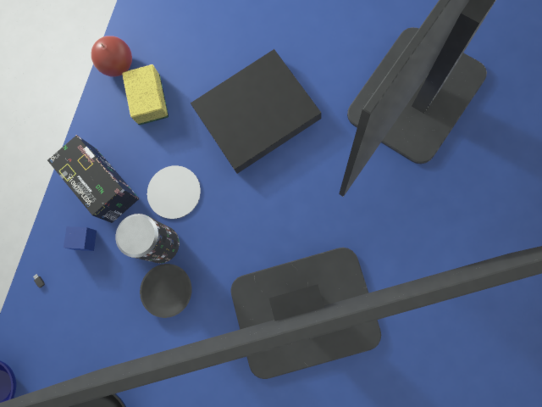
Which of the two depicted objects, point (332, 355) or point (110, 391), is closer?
point (110, 391)

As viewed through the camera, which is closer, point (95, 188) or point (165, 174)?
point (95, 188)

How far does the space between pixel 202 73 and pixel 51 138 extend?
1077 mm

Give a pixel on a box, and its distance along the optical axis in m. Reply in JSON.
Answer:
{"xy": [92, 180], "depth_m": 0.756}

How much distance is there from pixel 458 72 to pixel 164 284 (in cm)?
63.4

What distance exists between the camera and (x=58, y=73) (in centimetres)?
174.8

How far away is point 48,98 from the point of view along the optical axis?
1729mm

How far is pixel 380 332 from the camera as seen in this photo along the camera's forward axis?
73.6cm

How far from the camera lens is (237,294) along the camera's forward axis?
76.5 cm

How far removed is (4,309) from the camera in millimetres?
804

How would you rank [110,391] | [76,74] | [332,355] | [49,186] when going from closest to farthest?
[110,391] → [332,355] → [49,186] → [76,74]

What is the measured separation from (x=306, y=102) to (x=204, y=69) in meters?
0.21

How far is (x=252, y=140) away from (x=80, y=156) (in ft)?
0.95

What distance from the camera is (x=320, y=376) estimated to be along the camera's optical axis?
2.422 feet

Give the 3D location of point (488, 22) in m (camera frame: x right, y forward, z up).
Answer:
(0.396, 0.836, 0.330)

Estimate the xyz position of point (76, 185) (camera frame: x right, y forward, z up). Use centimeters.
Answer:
(-32.1, 75.7, 3.0)

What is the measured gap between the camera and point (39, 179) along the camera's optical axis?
5.466 ft

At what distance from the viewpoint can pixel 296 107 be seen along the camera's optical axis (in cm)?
80.3

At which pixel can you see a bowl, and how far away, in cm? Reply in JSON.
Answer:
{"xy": [165, 290], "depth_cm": 78.3}
